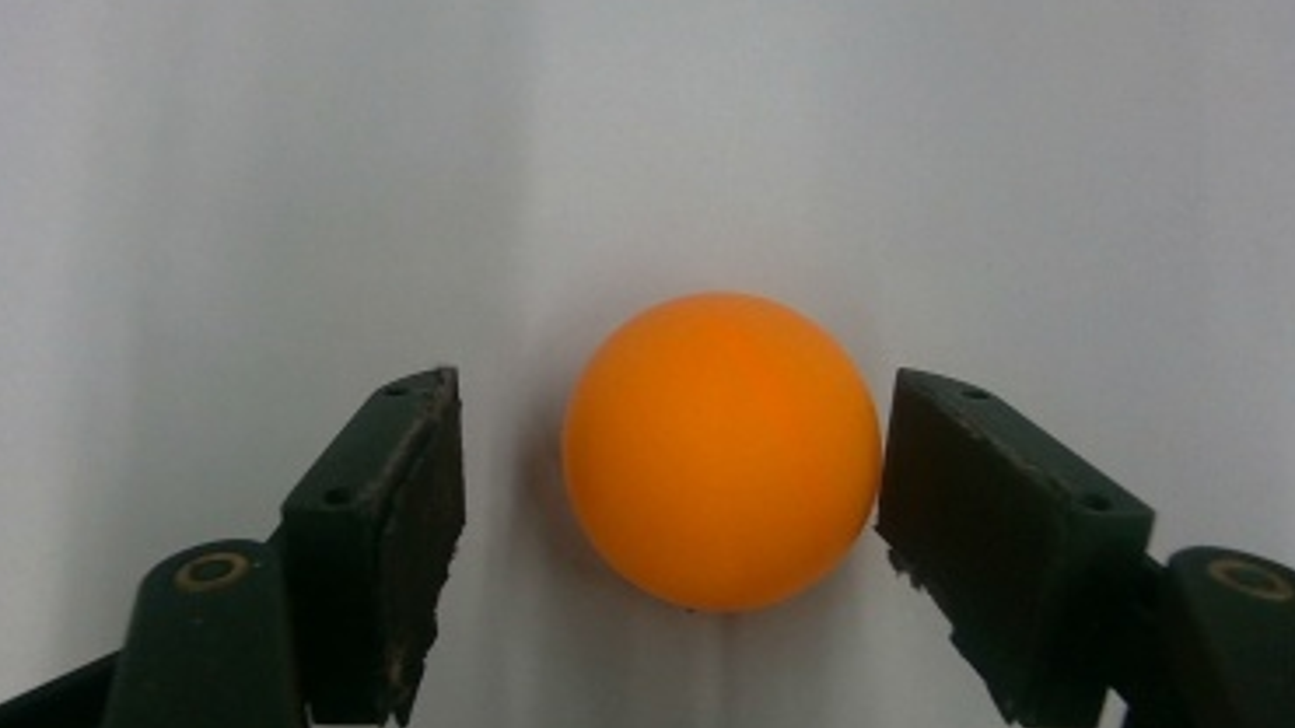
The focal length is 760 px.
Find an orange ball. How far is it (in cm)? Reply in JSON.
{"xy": [722, 449], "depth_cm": 8.6}
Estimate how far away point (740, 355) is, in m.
0.09
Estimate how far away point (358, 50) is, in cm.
13.2
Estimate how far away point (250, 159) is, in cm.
13.1
